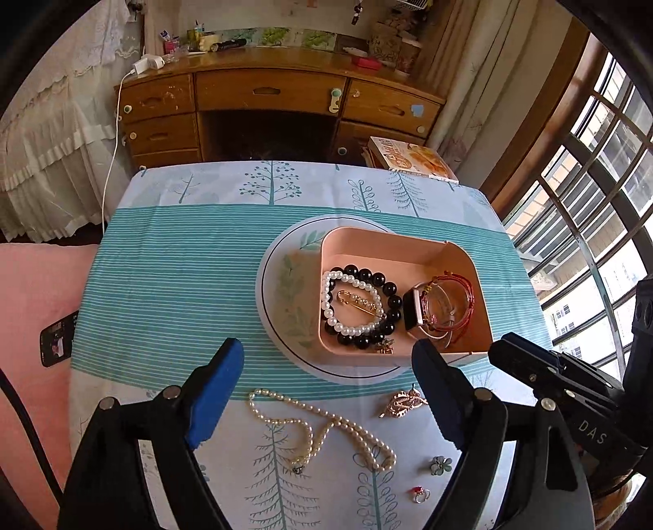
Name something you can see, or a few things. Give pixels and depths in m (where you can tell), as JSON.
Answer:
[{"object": "watch", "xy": [412, 312], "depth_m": 0.240}, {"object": "gold pin", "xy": [359, 304], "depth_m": 0.254}, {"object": "black bead bracelet", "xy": [388, 290]}, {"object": "pink tray", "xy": [367, 240], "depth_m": 0.263}, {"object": "counter", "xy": [171, 285], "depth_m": 0.230}, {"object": "white plate", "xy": [276, 261], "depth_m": 0.268}]

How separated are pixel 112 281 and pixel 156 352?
11.2 centimetres

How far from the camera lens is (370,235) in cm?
25.7

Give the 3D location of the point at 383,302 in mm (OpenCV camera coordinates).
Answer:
(61, 27, 259)

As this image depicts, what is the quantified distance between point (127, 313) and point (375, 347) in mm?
261

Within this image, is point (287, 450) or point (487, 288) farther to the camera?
point (487, 288)

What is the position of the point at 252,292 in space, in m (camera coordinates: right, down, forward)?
(-0.072, 0.016, 0.245)

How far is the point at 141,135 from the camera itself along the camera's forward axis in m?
0.658

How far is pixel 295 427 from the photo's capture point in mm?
186

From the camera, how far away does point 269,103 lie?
66.3 centimetres

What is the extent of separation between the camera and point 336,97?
2.148 feet

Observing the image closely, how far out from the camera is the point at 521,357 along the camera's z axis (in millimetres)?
118

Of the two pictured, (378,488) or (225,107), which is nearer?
(378,488)

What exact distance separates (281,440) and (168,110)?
98.0cm

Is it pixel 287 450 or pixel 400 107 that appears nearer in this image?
pixel 287 450

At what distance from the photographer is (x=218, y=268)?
25.2cm

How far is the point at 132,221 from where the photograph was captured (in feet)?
0.857

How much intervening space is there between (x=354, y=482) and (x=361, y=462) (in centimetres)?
2.2
